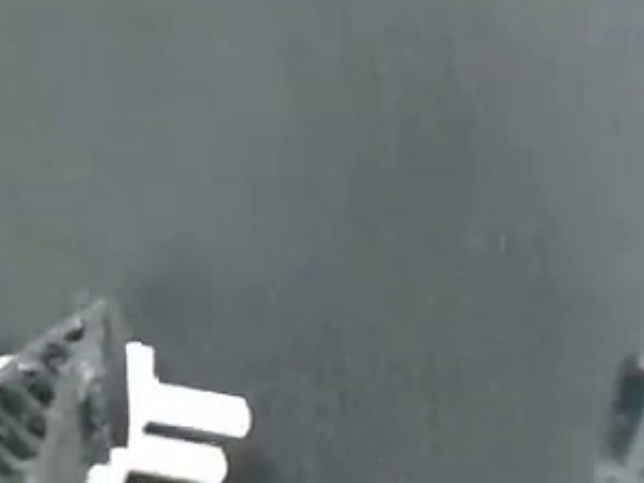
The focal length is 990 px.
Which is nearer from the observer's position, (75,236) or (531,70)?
(75,236)

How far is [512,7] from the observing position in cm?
23.1

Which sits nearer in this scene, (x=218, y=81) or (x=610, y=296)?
(x=218, y=81)

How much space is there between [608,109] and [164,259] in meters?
0.116

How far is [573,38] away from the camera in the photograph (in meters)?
0.237

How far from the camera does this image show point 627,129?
0.782ft

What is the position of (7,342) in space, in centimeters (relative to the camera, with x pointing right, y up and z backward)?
(-5.3, -1.7, -16.2)

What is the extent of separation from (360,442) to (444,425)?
19 mm

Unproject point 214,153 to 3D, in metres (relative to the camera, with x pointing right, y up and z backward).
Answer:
(-0.020, 0.017, -0.188)

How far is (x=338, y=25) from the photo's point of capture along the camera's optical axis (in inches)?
8.17

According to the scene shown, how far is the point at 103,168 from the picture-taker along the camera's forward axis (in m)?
0.176

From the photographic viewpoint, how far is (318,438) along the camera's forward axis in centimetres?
18.5

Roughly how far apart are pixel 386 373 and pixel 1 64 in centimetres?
9.3

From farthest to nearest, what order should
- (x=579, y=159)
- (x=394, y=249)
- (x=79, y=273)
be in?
(x=579, y=159) → (x=394, y=249) → (x=79, y=273)

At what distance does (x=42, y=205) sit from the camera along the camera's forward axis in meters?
0.170

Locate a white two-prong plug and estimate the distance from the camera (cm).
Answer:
(166, 425), 17.2 cm

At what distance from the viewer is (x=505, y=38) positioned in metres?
0.228
